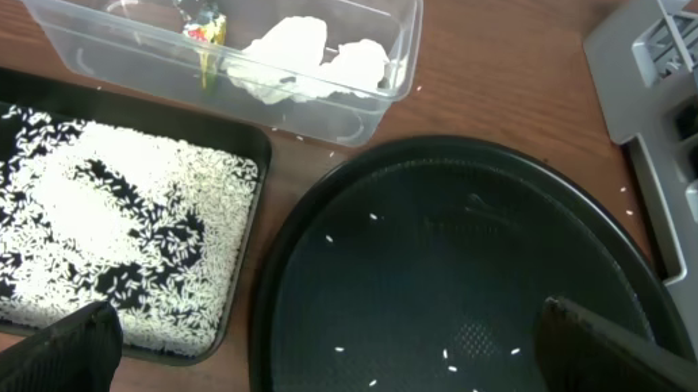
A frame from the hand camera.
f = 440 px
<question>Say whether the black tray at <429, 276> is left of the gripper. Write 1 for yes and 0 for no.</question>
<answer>0</answer>
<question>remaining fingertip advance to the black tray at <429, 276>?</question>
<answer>Roughly 9 in.</answer>
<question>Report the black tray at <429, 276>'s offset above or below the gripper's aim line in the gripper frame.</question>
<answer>7 in down.</answer>
